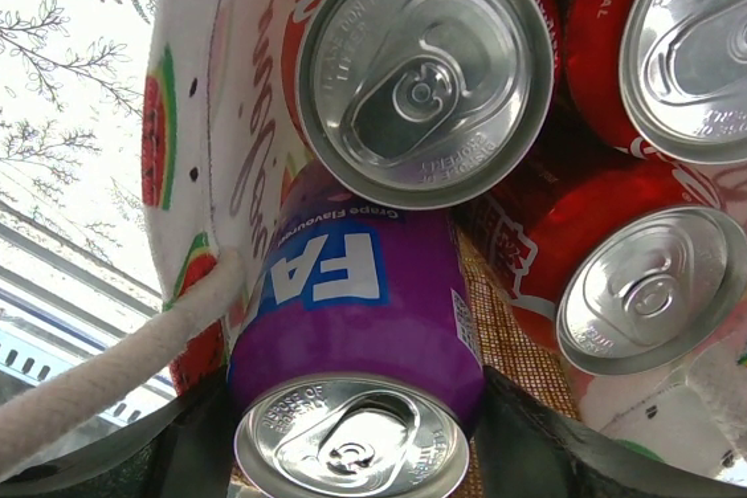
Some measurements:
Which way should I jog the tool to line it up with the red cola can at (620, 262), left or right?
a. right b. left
a
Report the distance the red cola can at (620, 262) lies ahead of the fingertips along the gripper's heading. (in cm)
1.0 cm
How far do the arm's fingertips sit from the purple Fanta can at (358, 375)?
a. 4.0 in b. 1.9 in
b
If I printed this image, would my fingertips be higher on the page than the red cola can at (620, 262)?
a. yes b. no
b
